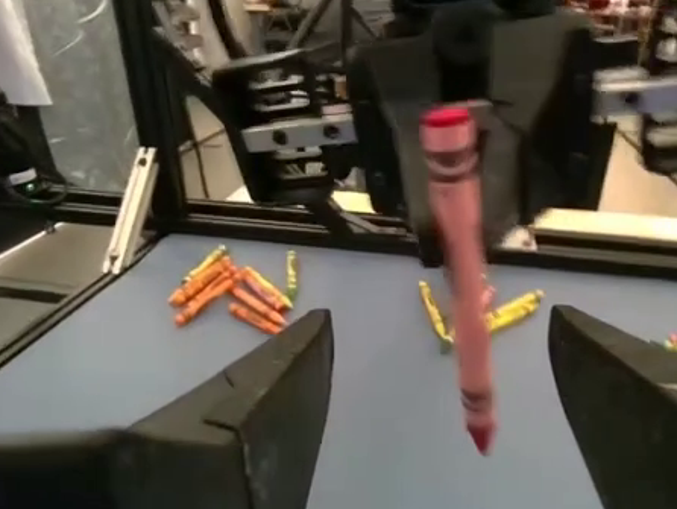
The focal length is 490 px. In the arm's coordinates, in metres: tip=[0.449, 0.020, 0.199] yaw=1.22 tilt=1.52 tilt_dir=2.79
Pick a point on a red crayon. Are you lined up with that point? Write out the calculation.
Red crayon: at (459, 271)
Going straight down, the gripper lands at: (440, 336)
Error right in the image ≈ 0.003 m
Error up in the image ≈ 0.000 m
Image right, in the arm's axes = (cos(yaw), sin(yaw)) = (cos(1.22), sin(1.22)) = (0.344, 0.939)
Image up, in the arm's axes = (-sin(yaw), cos(yaw)) = (-0.939, 0.344)
Move = error right × image right + error up × image up = 0.003 × (0.344, 0.939) + 0.000 × (-0.939, 0.344) = (0.001, 0.003) m
Goal = tip + move = (0.449, 0.020) + (0.001, 0.003) = (0.450, 0.023) m
Distance to move = √(0.001² + 0.003²) = 0.003 m
Lined up (within 0.02 m)? 0.003 < 0.02, so yes
